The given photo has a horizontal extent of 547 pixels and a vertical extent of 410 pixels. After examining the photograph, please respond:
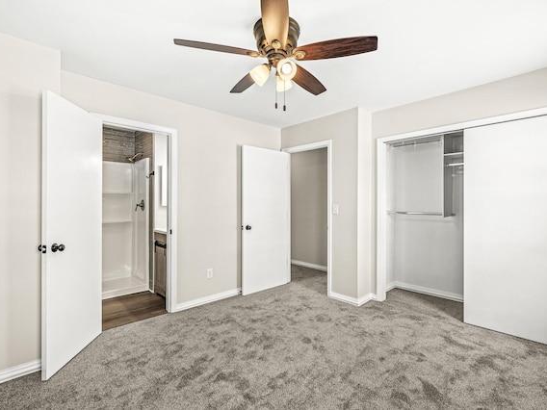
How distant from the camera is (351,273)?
11.7 ft

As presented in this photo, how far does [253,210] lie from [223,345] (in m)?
1.92

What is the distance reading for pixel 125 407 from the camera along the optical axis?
70.6 inches

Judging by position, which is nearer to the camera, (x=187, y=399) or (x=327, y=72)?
(x=187, y=399)

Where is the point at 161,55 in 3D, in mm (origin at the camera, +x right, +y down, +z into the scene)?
(-922, -1236, 2348)

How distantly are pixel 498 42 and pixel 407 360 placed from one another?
2571 mm

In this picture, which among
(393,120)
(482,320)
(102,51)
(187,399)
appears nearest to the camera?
(187,399)

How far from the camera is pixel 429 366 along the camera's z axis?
2.16m

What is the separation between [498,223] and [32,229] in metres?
4.15

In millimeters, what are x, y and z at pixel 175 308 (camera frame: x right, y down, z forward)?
(-1144, 1218, 3340)

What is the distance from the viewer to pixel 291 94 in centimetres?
315

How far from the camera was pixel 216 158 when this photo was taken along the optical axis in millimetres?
3769

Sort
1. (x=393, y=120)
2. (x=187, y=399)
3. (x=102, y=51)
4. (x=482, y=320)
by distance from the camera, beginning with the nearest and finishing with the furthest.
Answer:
(x=187, y=399)
(x=102, y=51)
(x=482, y=320)
(x=393, y=120)

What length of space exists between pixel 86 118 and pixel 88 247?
1154 mm

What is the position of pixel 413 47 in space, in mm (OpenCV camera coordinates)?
(1098, -1230, 2157)

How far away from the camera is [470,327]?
2832 millimetres

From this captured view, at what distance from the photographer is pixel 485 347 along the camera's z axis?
2432mm

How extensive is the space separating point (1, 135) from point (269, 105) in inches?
97.4

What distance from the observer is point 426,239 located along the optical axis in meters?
3.98

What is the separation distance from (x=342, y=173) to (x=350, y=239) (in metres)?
0.87

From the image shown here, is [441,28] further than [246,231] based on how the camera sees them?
No

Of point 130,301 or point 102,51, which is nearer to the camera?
point 102,51

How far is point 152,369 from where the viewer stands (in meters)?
2.20
